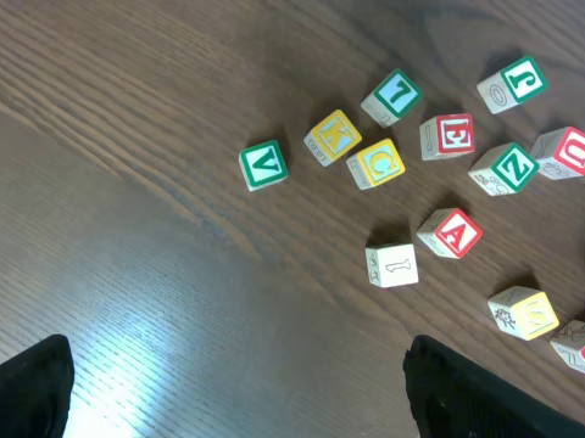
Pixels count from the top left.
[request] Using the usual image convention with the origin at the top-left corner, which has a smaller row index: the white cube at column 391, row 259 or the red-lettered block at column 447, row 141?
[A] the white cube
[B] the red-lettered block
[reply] [B]
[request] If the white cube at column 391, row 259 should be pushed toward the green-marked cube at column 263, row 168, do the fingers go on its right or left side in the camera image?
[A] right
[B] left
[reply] [A]
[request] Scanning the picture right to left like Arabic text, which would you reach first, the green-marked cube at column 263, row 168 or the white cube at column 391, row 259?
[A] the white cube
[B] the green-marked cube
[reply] [A]
